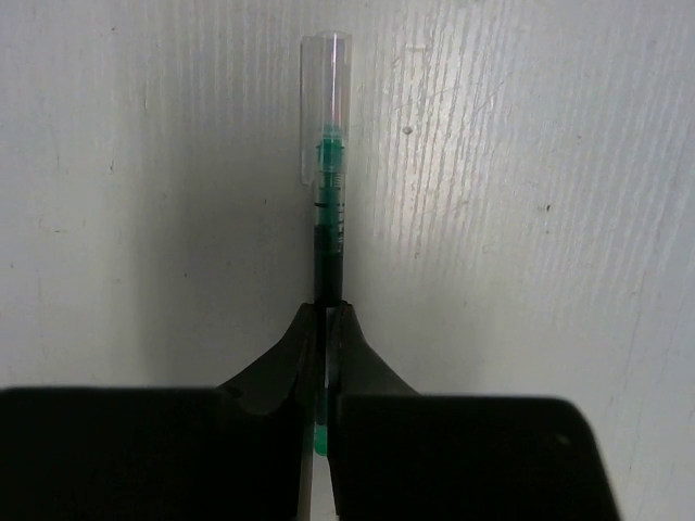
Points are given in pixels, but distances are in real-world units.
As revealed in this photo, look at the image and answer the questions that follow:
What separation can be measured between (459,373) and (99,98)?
154mm

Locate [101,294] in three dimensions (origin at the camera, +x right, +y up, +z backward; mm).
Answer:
(-87, -10, -149)

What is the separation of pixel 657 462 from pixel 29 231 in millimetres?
250

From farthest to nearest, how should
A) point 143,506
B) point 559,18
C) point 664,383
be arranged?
point 664,383 → point 559,18 → point 143,506

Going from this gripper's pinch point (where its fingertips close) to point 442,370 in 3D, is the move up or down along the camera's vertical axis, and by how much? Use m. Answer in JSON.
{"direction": "down", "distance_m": 0.022}

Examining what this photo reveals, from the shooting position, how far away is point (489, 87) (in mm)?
132

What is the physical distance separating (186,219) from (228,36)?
0.06 meters

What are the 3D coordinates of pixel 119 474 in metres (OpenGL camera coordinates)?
(-0.016, -0.015, -0.030)

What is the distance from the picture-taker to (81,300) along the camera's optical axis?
15.0cm

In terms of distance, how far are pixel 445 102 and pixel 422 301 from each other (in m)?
0.07

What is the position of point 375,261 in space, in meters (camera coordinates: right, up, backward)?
(0.009, 0.002, -0.146)

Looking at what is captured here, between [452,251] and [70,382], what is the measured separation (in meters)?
0.15

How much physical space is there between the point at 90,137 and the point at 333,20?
8.6cm

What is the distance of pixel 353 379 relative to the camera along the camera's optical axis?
83 mm

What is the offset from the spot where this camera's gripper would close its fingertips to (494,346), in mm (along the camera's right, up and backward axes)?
(60, -13, -5)

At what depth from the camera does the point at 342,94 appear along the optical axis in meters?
0.13

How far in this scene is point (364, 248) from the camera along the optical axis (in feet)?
0.48

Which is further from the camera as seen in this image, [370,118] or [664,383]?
[664,383]

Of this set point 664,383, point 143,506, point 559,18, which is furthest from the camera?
point 664,383

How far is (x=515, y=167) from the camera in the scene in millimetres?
138

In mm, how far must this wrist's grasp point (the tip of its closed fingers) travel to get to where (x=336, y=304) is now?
9

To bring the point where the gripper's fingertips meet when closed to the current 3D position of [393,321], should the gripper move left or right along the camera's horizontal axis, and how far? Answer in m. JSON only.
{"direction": "right", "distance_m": 0.023}

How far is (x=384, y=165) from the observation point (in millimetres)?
138

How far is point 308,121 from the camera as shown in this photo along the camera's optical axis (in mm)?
134

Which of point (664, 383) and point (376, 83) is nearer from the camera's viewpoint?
point (376, 83)

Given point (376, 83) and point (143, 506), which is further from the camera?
point (376, 83)

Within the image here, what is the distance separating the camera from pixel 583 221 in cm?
14.3
